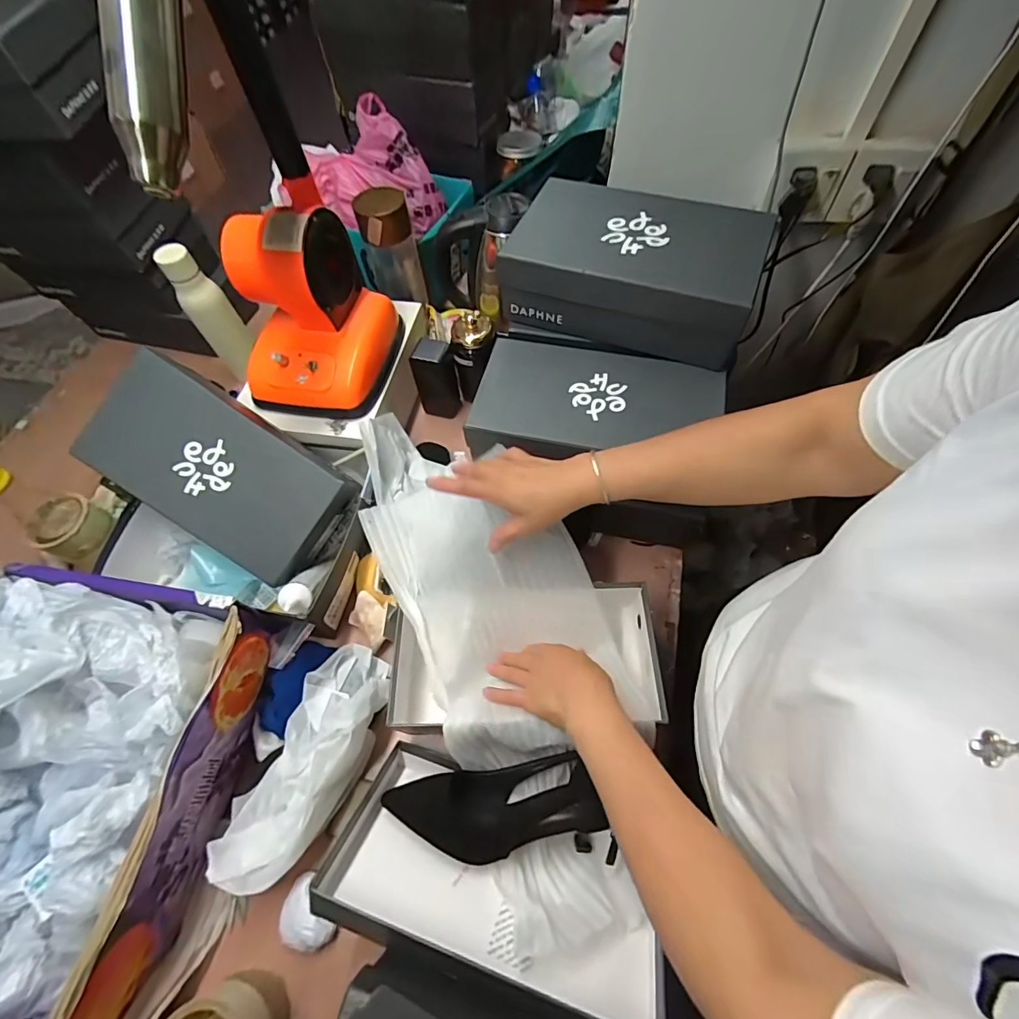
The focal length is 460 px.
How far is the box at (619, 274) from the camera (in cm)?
59.2
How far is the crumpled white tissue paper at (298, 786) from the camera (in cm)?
50.2
